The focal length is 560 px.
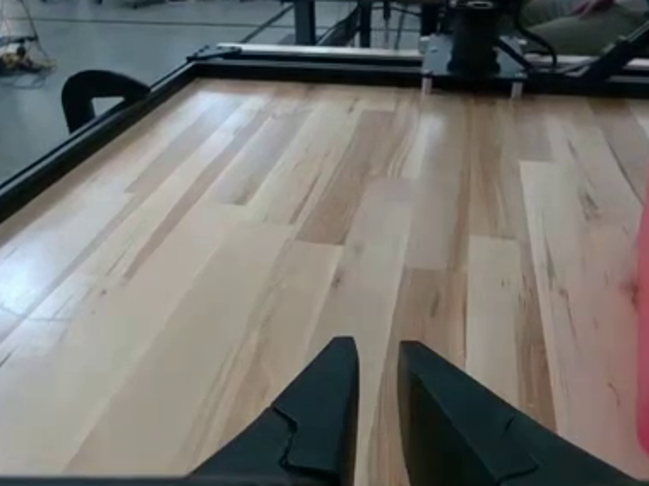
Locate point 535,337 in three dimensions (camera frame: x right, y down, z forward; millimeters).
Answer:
(122, 55, 316)

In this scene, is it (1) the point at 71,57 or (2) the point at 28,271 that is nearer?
(2) the point at 28,271

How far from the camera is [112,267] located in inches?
15.25

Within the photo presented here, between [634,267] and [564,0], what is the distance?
1.991m

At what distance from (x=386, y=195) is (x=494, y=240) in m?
0.102

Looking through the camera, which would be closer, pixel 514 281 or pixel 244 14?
pixel 514 281

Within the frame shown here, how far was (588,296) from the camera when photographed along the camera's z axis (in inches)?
13.58

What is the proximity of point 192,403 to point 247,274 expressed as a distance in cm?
11.3

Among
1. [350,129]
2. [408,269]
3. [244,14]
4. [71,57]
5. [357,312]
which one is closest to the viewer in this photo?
[357,312]

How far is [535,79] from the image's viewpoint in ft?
2.226

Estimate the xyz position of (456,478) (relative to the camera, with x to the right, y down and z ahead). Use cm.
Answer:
(1.7, 3.1, 7.0)

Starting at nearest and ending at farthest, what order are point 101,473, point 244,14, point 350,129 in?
point 101,473 < point 350,129 < point 244,14

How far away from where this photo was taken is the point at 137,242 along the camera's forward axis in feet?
1.363

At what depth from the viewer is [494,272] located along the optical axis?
1.212 feet

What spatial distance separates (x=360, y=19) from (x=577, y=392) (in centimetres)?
180.2

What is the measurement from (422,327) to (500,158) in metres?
0.261

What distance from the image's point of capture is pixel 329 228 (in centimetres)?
42.6

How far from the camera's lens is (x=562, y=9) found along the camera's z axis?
2.027m

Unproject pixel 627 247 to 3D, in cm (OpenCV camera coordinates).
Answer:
(21.6, 0.3, 39.1)

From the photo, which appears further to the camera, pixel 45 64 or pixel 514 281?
pixel 45 64

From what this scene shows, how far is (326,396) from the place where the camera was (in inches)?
3.05

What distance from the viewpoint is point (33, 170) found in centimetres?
49.2

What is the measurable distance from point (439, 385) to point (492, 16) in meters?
0.664
